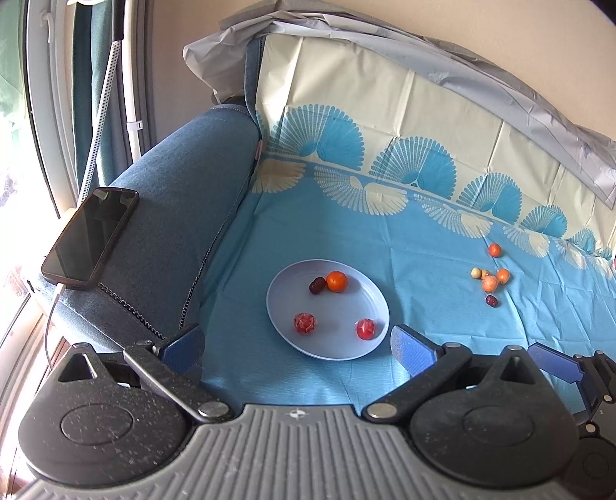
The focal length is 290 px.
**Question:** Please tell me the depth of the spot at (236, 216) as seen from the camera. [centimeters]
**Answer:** The depth is 58.9 centimeters.

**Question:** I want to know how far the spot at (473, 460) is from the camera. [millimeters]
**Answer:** Looks like 38 millimeters.

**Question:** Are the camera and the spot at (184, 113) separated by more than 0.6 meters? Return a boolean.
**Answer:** True

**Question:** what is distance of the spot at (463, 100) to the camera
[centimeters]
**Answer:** I'd say 60.7 centimeters.

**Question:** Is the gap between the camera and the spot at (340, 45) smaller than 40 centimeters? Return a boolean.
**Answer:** False

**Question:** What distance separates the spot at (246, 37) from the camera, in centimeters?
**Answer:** Close to 56.1 centimeters.

